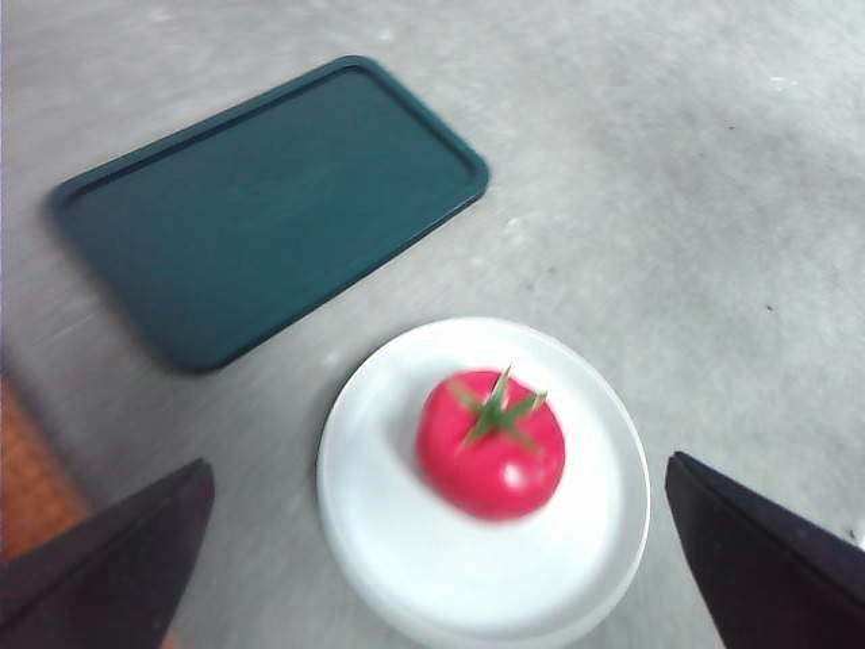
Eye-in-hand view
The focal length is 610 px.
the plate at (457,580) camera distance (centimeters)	32.6
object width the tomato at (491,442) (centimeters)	7.5
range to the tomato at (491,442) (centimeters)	30.0
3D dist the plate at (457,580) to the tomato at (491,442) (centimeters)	8.4
